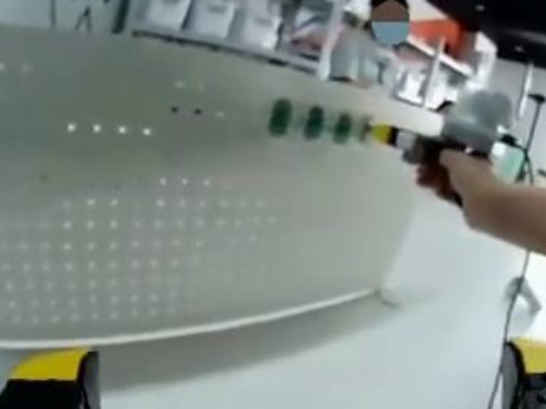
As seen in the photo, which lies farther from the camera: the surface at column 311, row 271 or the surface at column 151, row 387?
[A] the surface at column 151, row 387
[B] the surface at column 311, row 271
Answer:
[B] the surface at column 311, row 271
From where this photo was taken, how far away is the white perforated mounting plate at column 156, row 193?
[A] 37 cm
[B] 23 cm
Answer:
[A] 37 cm
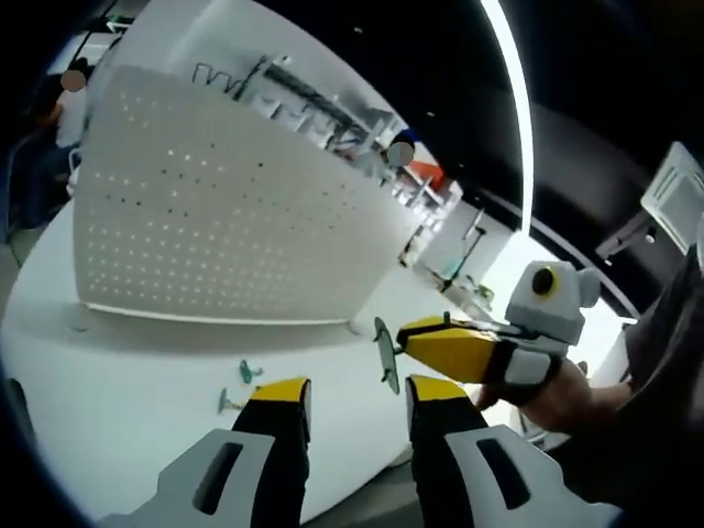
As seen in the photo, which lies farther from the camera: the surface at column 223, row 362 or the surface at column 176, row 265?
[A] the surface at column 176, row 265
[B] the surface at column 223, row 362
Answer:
[B] the surface at column 223, row 362
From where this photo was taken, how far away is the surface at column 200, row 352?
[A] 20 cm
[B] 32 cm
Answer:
[B] 32 cm
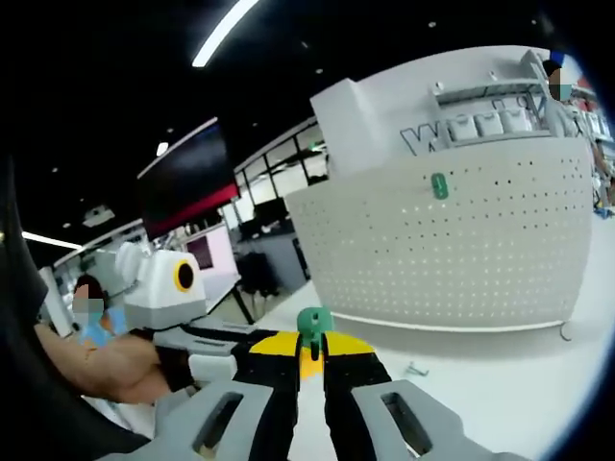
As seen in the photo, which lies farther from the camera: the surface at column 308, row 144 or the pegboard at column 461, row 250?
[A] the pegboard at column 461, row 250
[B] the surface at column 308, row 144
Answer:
[B] the surface at column 308, row 144
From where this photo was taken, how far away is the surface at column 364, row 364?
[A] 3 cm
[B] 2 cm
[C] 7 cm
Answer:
[C] 7 cm
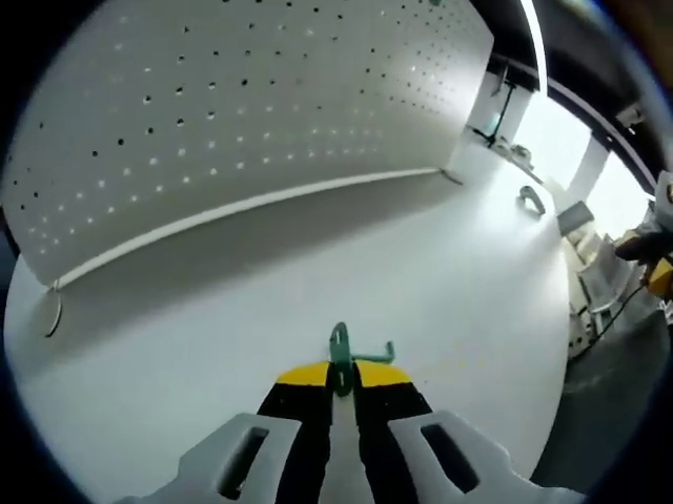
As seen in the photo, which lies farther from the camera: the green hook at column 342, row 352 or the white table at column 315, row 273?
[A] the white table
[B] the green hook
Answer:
[A] the white table
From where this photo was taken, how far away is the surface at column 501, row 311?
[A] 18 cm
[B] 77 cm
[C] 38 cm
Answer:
[A] 18 cm
